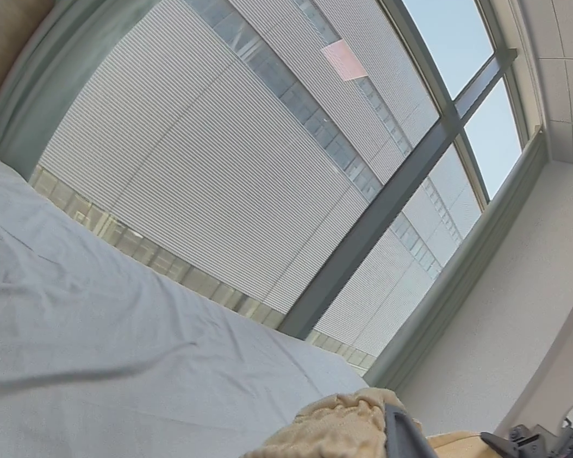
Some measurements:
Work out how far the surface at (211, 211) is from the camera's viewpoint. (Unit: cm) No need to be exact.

123 cm.

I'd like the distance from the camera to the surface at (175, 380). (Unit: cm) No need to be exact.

54 cm.

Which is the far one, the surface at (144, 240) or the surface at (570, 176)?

The surface at (570, 176).

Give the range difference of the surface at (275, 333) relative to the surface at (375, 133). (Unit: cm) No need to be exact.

-20 cm.

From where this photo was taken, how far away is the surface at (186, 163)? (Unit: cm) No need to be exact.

114 cm.

